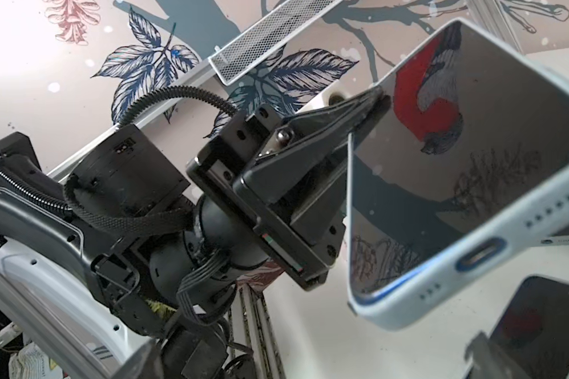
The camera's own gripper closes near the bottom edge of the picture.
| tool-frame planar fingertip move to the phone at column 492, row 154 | 4 centimeters right, 4 centimeters up. |
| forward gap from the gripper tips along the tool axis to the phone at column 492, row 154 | 2 centimeters. |
